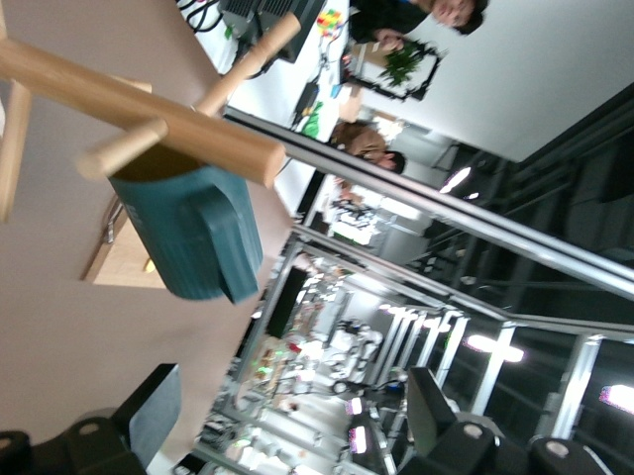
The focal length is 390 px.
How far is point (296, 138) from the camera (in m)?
0.742
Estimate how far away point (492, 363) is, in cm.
178.0
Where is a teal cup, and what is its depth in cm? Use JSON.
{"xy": [188, 207], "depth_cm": 20.9}
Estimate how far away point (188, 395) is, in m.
1.356
